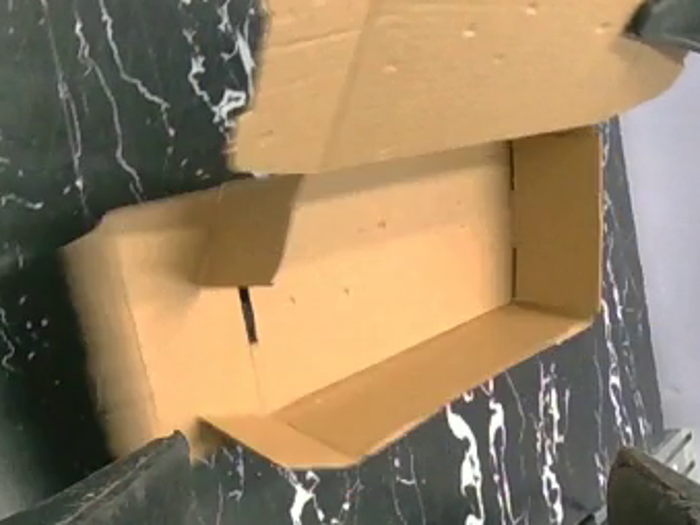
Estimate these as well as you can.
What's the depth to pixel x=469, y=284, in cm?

Approximately 39.1 cm.

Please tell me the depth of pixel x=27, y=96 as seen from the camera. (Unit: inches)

The depth is 10.3 in.

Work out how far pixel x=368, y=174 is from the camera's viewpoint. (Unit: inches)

I'd estimate 13.1 in.

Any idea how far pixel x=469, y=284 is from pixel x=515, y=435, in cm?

About 14.6 cm apart.

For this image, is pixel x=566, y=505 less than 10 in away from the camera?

no

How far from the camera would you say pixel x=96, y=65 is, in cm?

Maybe 28.5 cm.

